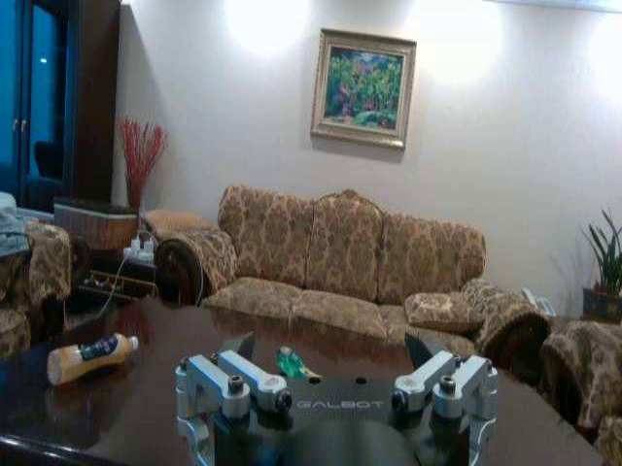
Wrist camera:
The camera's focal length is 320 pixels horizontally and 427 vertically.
Q1. How much is the width of the framed painting?
A) 0.8 m
B) 0.5 m
C) 0.4 m
A1. A

Q2. what depth is the framed painting at
A) 1.8 m
B) 2.6 m
A2. B

